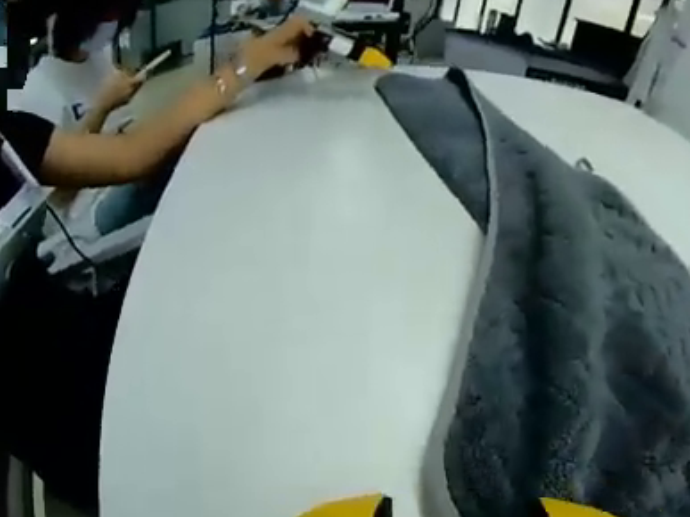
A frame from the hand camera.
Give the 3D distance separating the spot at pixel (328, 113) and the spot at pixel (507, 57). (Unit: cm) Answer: 225.7cm
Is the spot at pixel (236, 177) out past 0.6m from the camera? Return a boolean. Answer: false
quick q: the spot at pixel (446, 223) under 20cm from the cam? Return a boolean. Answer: false
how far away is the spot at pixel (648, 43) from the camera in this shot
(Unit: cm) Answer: 163.5cm
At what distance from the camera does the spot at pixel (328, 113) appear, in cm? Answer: 48.0cm
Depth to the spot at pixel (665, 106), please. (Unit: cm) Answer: 181.7cm
